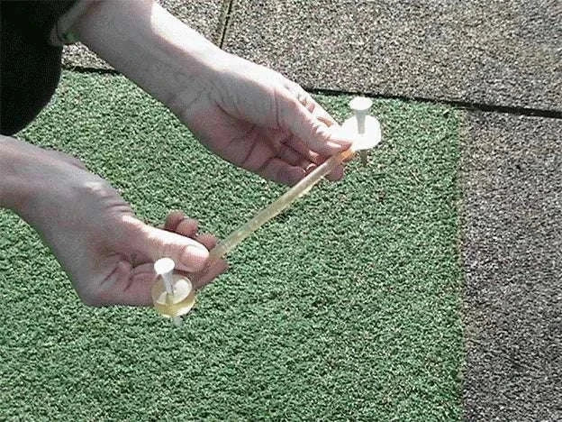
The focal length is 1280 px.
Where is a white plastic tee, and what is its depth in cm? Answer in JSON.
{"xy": [167, 279], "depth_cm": 101.7}
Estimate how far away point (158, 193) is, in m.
1.513
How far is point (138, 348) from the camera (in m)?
1.395
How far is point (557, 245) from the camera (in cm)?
146.4
